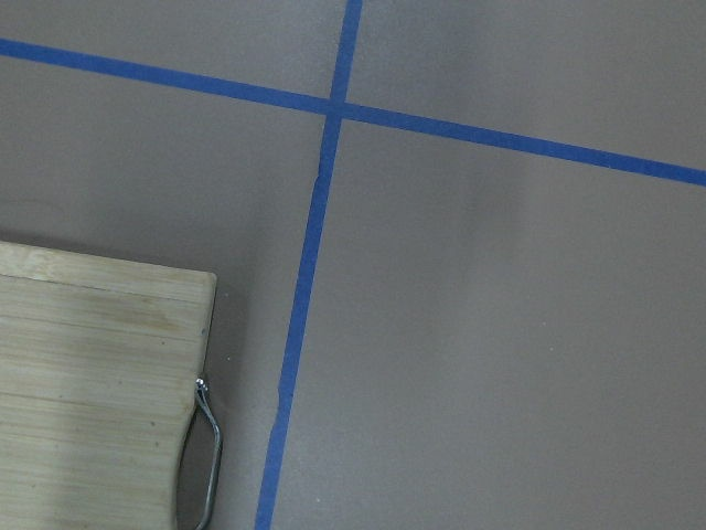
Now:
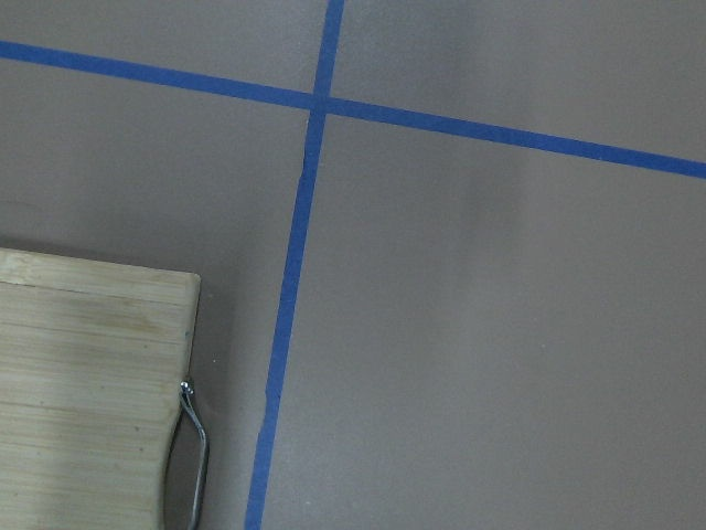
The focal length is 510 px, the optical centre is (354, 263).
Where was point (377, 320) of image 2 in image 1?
[389, 322]
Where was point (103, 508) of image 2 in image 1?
[118, 501]
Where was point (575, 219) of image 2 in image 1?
[584, 225]
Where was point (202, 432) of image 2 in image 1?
[216, 428]
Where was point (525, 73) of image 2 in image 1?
[537, 82]
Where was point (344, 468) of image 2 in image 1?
[354, 466]
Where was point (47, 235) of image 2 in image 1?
[69, 233]
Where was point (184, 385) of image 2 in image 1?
[200, 382]
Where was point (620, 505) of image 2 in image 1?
[625, 507]
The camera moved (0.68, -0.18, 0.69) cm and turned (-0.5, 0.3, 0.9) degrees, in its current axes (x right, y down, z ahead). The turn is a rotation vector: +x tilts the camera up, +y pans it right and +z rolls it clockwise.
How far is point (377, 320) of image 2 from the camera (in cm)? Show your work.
Same point in image 1: (389, 322)
Lens distortion: small
With the camera's turn undone = (389, 322) rotated by (0.5, -0.3, -0.9) degrees = (387, 317)
Disparity in x = 387 − 377 = 10 px
Pixels from centre = 387 − 354 = 33 px
Depth = (focal length × move right − pixels from centre × move ahead) / disparity = (510 × 0.68 − 33 × 0.69) / 10 = (346.8 − 22.77) / 10 = 324.03 / 10 = 32.4 cm
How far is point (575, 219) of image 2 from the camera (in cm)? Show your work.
Same point in image 1: (584, 225)
Lens distortion: small
With the camera's turn undone = (584, 225) rotated by (0.5, -0.3, -0.9) degrees = (580, 217)
Disparity in x = 580 − 575 = 5 px, too small to triangulate
Estimated depth ≈ 33.7 cm
